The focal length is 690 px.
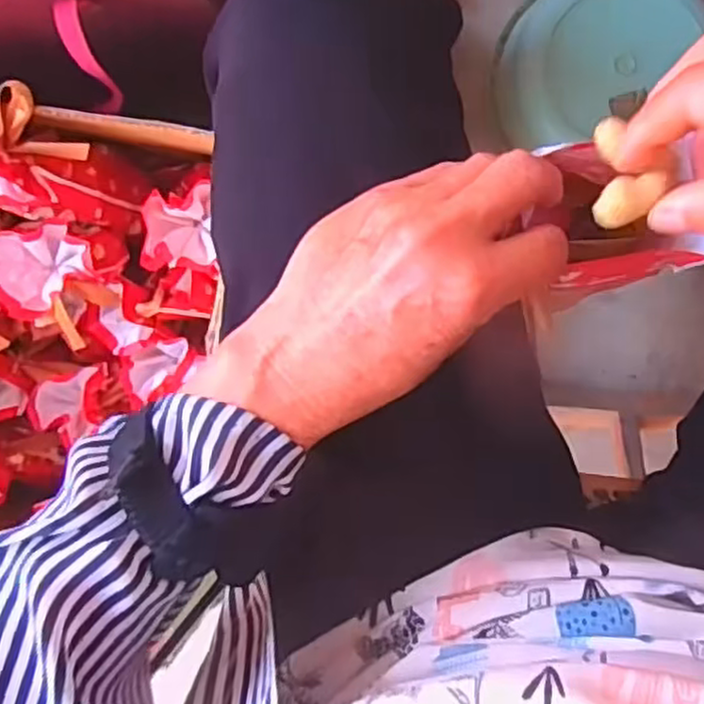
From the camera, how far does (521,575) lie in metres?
0.324

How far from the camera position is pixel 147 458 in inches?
10.51

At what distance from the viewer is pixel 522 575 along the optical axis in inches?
12.75

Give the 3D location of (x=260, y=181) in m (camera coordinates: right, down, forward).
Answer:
(-0.039, -0.078, 0.310)

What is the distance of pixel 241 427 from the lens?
26.4 cm

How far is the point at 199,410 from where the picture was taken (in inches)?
10.58

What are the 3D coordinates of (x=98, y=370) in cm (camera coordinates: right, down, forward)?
(-22.6, 1.1, 67.3)

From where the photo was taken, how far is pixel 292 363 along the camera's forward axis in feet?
0.871

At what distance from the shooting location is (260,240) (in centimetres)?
31.3

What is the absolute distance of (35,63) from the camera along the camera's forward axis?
49.0 centimetres

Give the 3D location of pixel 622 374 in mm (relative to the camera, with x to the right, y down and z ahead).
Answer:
(279, 19, 684)

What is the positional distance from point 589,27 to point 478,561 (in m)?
0.503

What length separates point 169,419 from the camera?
0.275 metres
